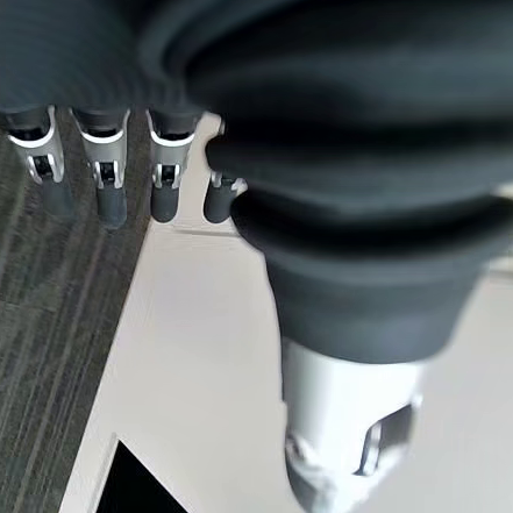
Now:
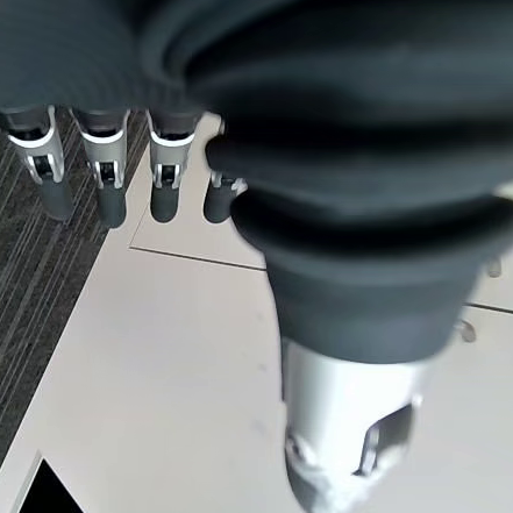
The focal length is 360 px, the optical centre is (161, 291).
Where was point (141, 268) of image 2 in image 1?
[190, 251]
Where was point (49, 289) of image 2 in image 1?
[103, 280]
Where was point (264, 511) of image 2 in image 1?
hidden
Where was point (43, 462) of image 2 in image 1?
[119, 443]
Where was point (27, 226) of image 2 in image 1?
[77, 223]
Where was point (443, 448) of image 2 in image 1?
out of view
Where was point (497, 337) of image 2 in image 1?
out of view
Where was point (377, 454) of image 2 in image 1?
on the gripper
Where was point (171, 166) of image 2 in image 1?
on the gripper
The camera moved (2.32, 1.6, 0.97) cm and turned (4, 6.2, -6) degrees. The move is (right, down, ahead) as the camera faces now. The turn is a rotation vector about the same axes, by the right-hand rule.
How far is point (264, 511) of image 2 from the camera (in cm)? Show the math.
In image 1: hidden, so can't triangulate
Depth by eye ≈ 34.7 cm
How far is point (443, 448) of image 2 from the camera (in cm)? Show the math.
In image 1: out of view, so can't triangulate
Depth by eye ≈ 27.4 cm
